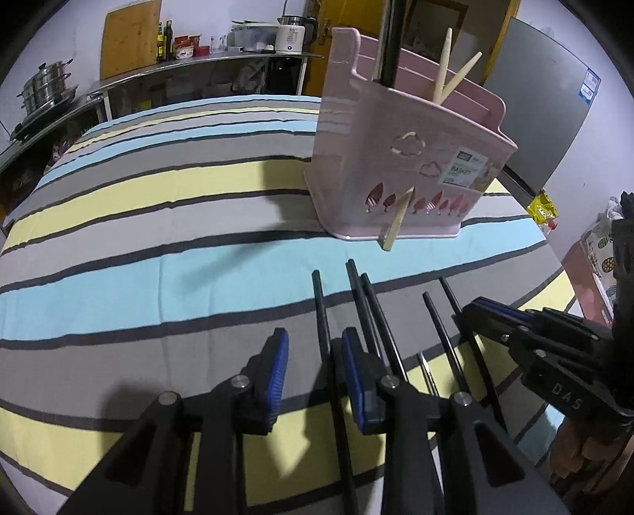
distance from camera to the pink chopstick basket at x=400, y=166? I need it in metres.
Approx. 0.133 metres

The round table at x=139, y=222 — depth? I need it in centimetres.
Approx. 14.6 centimetres

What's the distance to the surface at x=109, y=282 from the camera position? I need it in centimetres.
Approx. 11.6 centimetres

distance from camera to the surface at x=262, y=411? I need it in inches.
Approx. 2.7 inches

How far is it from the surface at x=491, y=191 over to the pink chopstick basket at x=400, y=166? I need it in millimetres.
Approx. 274 millimetres

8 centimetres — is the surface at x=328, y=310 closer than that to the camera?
No

